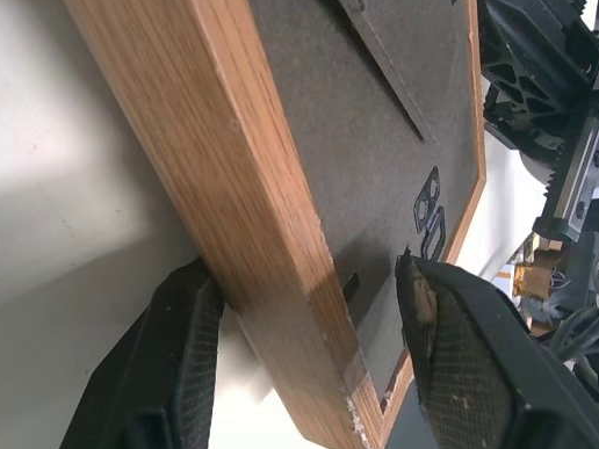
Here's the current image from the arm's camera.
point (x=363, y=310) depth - 10.8 cm
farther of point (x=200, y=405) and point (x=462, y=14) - point (x=462, y=14)
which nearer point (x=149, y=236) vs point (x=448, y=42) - point (x=149, y=236)
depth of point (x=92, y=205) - 7.7 cm
